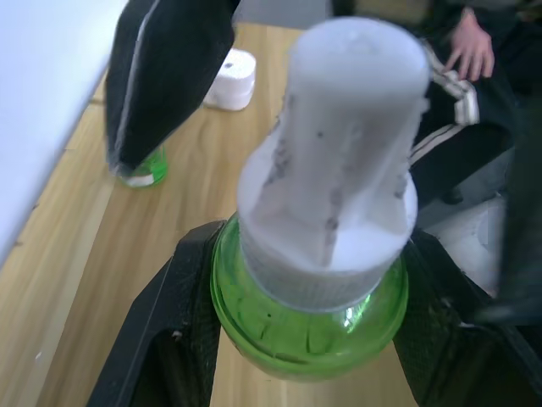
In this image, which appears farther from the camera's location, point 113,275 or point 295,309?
point 113,275

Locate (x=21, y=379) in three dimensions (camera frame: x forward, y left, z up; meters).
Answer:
(0.206, 0.156, -0.109)

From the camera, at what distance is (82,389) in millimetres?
205

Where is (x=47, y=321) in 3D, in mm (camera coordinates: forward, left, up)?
(226, 154, -80)

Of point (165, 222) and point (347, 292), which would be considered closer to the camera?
point (347, 292)

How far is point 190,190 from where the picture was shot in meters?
0.301

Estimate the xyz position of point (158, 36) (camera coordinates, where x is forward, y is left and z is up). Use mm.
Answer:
(72, 25, 36)

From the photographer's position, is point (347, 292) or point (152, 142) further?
point (152, 142)

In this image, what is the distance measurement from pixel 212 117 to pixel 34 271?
0.216 meters

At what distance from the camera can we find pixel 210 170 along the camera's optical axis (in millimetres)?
317

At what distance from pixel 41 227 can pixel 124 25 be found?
0.844 ft

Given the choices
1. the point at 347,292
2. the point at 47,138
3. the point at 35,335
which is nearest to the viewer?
the point at 347,292

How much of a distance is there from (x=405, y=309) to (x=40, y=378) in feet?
0.779

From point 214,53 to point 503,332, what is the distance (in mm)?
88

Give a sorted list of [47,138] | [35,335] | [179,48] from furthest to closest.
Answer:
[47,138]
[35,335]
[179,48]

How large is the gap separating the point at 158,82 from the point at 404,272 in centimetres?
6.8

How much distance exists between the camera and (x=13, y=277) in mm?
244

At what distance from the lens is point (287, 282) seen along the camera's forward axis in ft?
0.181

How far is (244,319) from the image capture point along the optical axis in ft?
0.212

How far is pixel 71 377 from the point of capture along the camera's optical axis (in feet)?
0.684

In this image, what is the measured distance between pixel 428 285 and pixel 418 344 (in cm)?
1.3

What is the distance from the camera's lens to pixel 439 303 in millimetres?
61

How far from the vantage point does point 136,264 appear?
255 mm
